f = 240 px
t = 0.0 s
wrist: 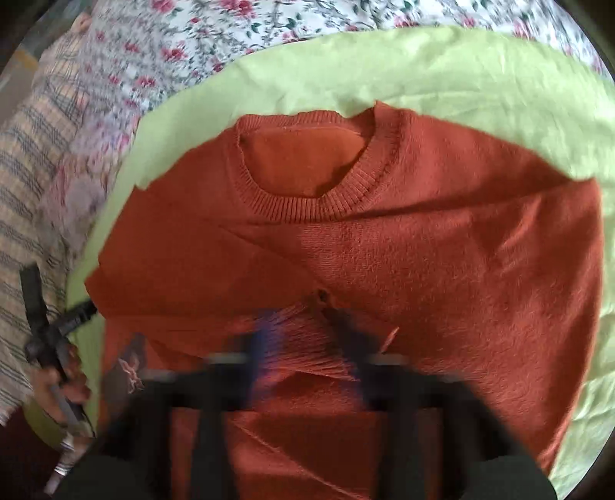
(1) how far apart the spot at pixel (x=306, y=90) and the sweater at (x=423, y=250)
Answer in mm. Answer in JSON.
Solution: {"value_mm": 189}
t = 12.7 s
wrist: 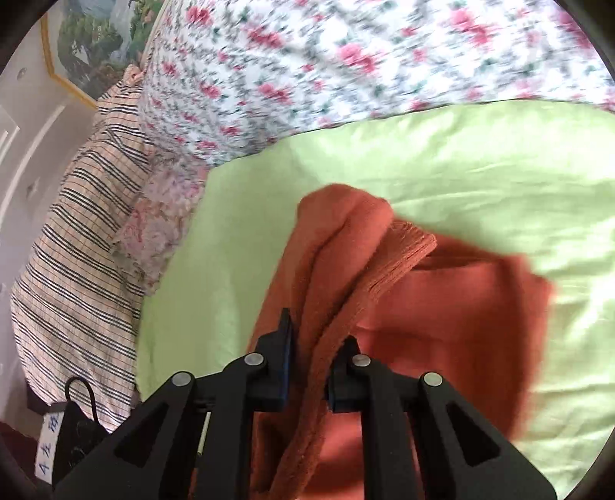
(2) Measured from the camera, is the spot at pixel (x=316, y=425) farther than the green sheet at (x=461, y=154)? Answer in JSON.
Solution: {"value": false}
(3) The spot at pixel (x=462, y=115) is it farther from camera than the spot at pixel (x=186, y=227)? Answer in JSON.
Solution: {"value": false}
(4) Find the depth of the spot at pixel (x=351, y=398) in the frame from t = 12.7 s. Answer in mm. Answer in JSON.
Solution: {"value_mm": 63}
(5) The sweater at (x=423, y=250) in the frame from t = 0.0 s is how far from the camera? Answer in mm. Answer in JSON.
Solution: {"value_mm": 129}
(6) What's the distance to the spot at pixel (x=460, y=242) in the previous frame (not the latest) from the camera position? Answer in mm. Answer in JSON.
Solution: {"value_mm": 116}
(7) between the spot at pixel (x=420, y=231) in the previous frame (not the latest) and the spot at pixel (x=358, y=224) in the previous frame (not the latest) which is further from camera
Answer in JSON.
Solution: {"value": "spot at pixel (x=358, y=224) in the previous frame (not the latest)"}
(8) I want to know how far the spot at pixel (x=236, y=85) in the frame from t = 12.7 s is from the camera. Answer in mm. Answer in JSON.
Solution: {"value_mm": 304}
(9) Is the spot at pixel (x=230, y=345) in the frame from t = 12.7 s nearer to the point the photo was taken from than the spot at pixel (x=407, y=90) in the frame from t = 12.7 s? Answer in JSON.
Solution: {"value": false}
